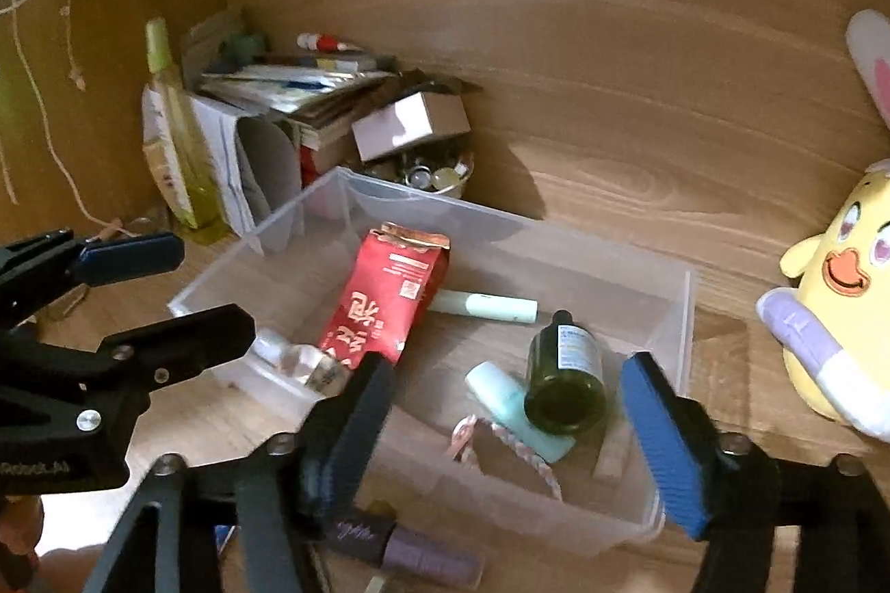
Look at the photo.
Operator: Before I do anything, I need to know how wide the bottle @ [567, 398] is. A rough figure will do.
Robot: 4 centimeters
